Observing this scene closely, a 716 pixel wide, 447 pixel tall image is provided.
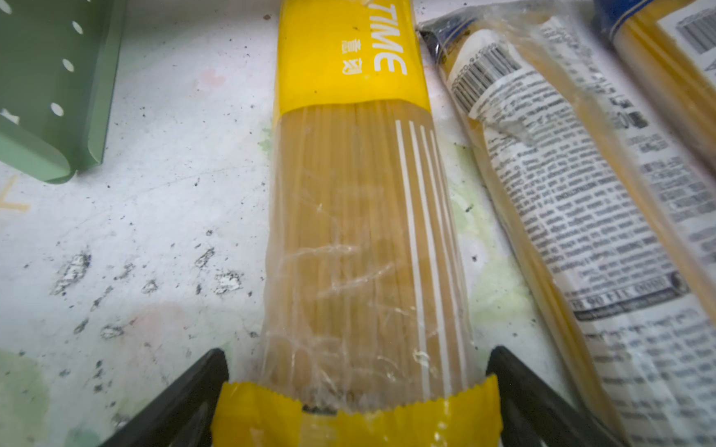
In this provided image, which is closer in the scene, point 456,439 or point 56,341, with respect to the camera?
point 456,439

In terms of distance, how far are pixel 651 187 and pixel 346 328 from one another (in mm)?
119

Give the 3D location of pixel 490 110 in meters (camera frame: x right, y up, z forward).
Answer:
(0.060, 0.049, 0.124)

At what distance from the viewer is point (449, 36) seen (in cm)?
14.4

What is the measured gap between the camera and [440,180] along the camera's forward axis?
0.343 ft

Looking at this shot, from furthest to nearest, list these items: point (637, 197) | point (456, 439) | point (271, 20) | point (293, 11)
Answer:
point (271, 20)
point (293, 11)
point (637, 197)
point (456, 439)

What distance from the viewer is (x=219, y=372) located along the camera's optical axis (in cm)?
9.1

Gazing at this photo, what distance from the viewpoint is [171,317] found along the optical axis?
11.8 centimetres

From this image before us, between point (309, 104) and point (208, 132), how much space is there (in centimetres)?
6.9

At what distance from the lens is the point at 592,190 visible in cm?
10.1

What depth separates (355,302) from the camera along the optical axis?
8.5 cm

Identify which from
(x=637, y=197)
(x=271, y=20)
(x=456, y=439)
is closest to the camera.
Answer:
(x=456, y=439)

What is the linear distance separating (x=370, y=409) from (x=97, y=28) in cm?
25.1

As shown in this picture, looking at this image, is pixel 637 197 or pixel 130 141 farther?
pixel 130 141

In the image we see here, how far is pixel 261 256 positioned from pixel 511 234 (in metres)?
0.111

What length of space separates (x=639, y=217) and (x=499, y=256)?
4.8cm

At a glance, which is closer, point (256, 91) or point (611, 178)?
point (611, 178)

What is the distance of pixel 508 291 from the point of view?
120 millimetres

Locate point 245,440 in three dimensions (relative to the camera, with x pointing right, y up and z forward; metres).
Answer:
(-0.029, -0.053, 0.075)

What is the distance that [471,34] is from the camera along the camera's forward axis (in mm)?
136

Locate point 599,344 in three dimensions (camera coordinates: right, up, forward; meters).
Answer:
(0.079, -0.037, 0.093)

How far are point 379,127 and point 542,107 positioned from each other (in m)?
0.071

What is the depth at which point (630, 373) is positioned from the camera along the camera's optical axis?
8.8 cm
